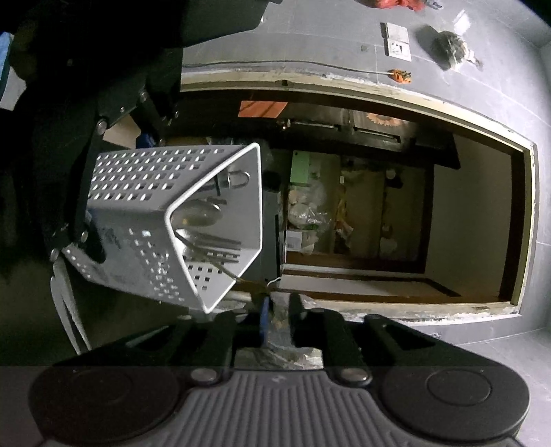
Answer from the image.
**Tell me by how much point x=385, y=192 is farther from the camera than point x=463, y=257. Tell me briefly.**
Point x=385, y=192 is farther by 0.53 m.

**I'm trying to figure out if point x=244, y=116 or point x=87, y=341 is closer to the camera. Which? Tell me briefly.**
Point x=87, y=341 is in front.

**nearer the camera? point x=365, y=138 or point x=292, y=92
Tell me briefly.**
Point x=292, y=92 is closest.

**Calculate the distance from point x=385, y=192 to point x=292, y=92. Tell me briefly.**
Roughly 1.43 m.

